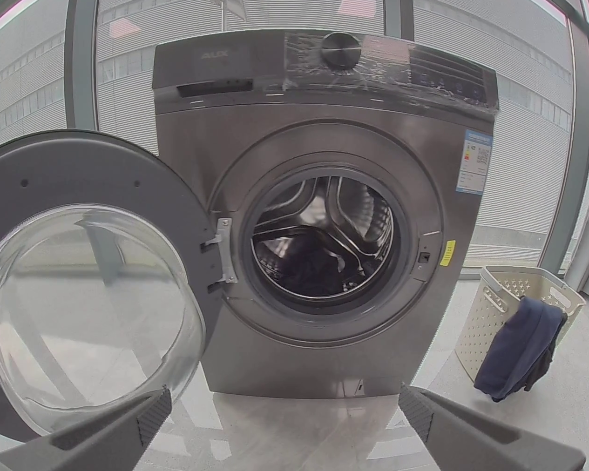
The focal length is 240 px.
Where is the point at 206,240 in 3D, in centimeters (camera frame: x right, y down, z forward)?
(-13.7, 0.6, 36.6)

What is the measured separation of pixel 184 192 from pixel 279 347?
0.389 m

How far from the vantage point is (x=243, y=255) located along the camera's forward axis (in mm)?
440

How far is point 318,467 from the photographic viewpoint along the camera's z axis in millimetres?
411

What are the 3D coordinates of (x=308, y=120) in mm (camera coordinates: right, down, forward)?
(22, -177, 359)

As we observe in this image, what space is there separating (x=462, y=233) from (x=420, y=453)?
554 millimetres

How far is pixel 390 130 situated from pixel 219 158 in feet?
0.904

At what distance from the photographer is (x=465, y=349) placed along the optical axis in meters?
0.696

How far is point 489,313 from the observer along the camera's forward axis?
60.4cm

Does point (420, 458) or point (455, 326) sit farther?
point (455, 326)

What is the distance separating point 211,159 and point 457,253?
48.8 cm

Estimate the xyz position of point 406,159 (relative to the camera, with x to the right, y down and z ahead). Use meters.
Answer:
(0.185, -0.129, 0.382)

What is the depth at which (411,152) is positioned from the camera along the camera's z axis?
14.74 inches

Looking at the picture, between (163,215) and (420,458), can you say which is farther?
(420,458)

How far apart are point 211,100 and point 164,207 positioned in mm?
184

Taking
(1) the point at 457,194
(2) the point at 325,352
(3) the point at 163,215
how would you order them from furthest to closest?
(2) the point at 325,352 → (1) the point at 457,194 → (3) the point at 163,215

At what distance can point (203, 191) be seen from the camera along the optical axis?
0.396 m

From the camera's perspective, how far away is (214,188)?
1.293ft

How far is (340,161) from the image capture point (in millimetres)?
387

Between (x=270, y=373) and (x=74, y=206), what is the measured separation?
54.7 centimetres

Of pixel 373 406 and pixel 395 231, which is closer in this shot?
pixel 395 231

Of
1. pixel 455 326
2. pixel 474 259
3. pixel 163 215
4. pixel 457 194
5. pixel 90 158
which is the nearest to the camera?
pixel 90 158

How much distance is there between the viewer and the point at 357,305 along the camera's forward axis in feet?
1.604
